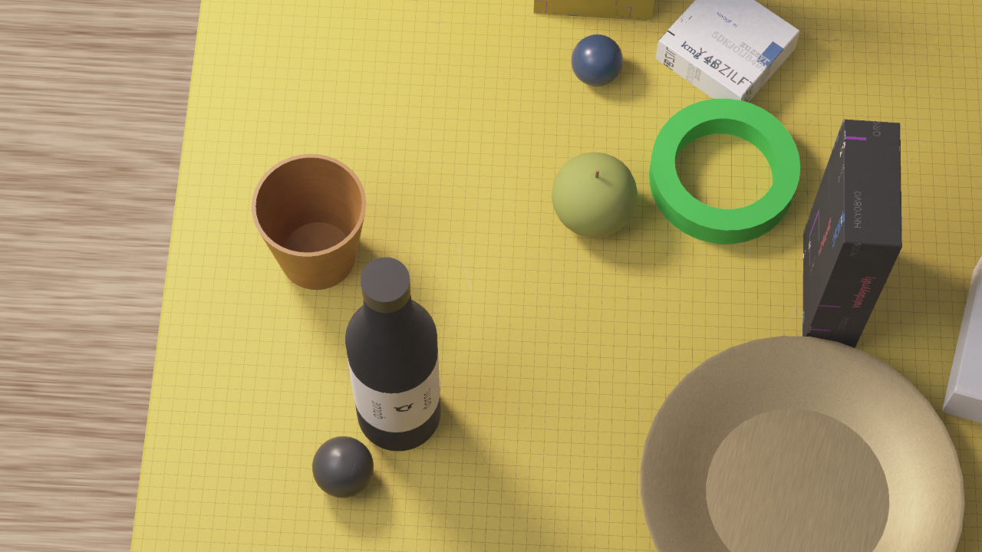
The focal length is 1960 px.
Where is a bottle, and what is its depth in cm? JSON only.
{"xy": [393, 360], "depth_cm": 124.9}
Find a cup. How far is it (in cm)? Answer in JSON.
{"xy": [311, 218], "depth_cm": 145.2}
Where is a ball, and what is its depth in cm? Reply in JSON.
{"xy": [342, 467], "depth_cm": 134.0}
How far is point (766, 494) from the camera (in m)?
1.373
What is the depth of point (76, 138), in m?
2.292
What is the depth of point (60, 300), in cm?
220.7
